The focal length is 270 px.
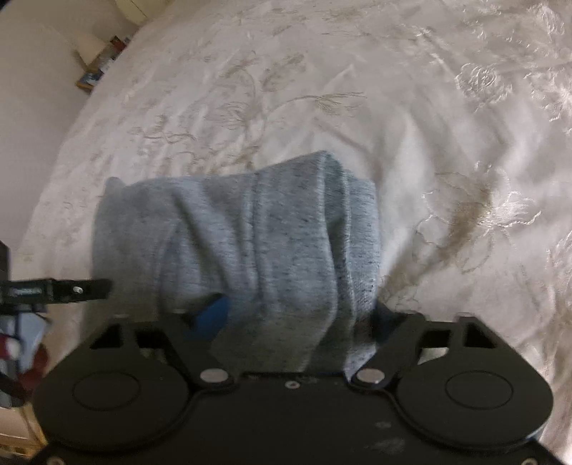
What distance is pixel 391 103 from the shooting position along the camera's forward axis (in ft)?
0.635

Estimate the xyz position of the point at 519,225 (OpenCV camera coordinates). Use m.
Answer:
(0.155, -0.015, 0.132)

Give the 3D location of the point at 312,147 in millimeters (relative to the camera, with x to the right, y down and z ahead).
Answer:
(17, -84, 211)

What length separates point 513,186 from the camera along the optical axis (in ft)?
0.453

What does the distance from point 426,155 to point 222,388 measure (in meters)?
0.193

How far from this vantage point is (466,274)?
140mm

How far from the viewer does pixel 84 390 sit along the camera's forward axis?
4.2 cm

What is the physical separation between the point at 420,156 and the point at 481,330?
0.462ft

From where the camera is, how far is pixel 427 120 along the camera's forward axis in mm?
177

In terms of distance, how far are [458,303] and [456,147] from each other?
0.376 ft

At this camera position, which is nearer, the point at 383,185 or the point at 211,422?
the point at 211,422

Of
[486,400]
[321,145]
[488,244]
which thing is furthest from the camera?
[321,145]

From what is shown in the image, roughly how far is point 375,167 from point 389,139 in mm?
29

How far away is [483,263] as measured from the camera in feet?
0.451

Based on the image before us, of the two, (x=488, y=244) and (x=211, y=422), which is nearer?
(x=211, y=422)

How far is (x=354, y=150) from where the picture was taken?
195 millimetres

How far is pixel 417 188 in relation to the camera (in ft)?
0.551
